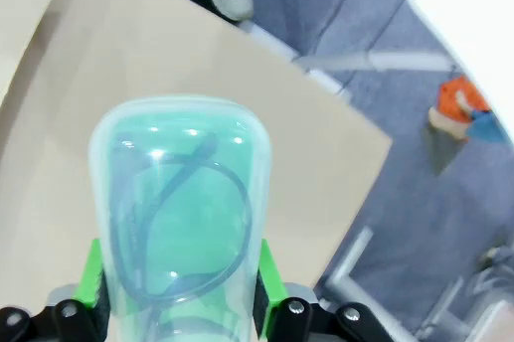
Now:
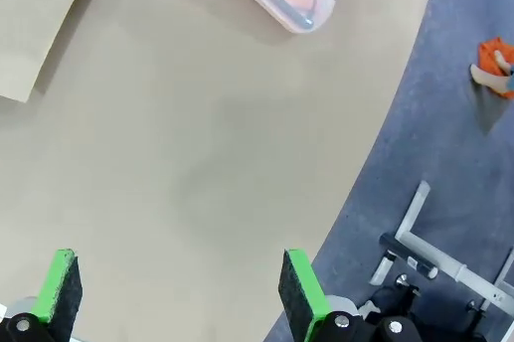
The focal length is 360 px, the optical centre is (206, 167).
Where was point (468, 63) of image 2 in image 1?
[427, 105]
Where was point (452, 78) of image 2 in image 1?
[407, 123]
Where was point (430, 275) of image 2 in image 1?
hidden
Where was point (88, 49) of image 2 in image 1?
out of view
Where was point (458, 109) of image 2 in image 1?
[409, 154]
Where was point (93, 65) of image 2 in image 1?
out of view
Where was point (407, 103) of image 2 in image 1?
hidden
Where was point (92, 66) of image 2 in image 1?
out of view
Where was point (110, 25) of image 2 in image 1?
out of view
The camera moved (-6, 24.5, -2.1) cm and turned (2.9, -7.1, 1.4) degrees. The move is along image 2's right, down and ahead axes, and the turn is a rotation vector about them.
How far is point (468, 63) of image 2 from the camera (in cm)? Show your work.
Same point in image 1: (427, 105)
Lens distortion: too large to triangulate
Depth by eye ≈ 128.4 cm
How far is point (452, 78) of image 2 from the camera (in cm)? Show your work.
Same point in image 1: (407, 123)
Lens distortion: too large to triangulate
Depth by eye ≈ 128.5 cm
